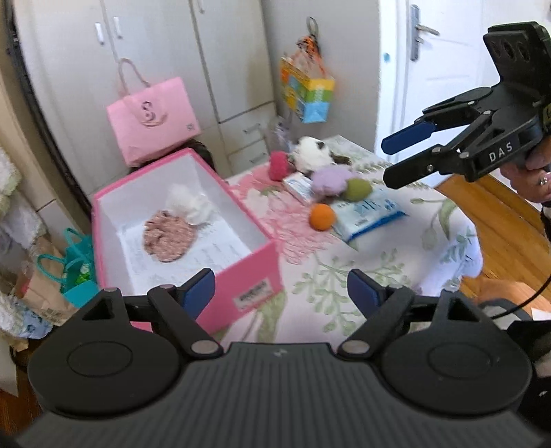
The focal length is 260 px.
> What's the range from the camera to the spot at pixel [97, 341]? Use meters. Tell me briefly.
0.050 meters, roughly.
> Need the camera-distance difference: the spot at pixel [321, 35] minus the spot at pixel [308, 176]. Use meters. Tell me briefly.
My estimate is 0.311 meters.
> If I'm looking through this camera, how far away is the spot at pixel [274, 53]? Use meters. Tell me briefly.
The spot at pixel [274, 53] sits about 1.090 meters away.
> how far the spot at pixel [308, 176] from the spot at pixel [70, 139]
Use meters. Tell me briefly.
Around 0.920 meters, point to point.
> Depth to the spot at pixel [416, 23], please. Use meters. Tell me briefly.
It's about 0.611 meters away.
> Determine the distance from the spot at pixel [97, 341] to the spot at pixel [274, 53]. Use meters. Tell me briefly.
Roughly 1.320 meters.
> Does the spot at pixel [70, 139] lie farther from the camera than the spot at pixel [421, 158]? Write 1 for yes and 0 for no.
1
